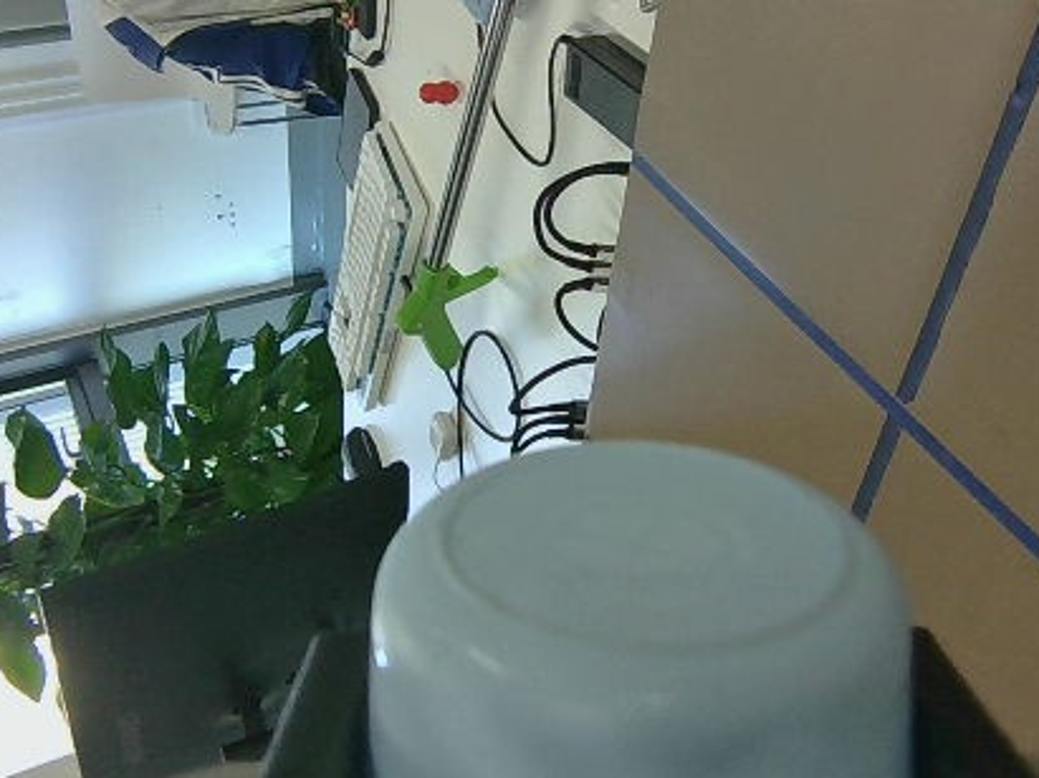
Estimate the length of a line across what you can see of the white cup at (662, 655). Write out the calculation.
Actual span ≈ 5.5 cm
Opposite edges: (372, 655), (908, 655)
Span in the image = 908 - 372 = 536 px
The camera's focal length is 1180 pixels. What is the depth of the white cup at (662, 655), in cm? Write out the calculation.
Distance from the camera = focal length * actual span / span in the image = 1180 * 5.5 / 536 = 12.1 cm
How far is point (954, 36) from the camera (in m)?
0.474
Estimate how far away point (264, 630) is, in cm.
105.8
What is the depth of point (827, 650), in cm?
11.2
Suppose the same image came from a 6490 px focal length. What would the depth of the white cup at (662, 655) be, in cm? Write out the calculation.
Distance from the camera = focal length * actual span / span in the image = 6490 * 5.5 / 536 = 66.6 cm
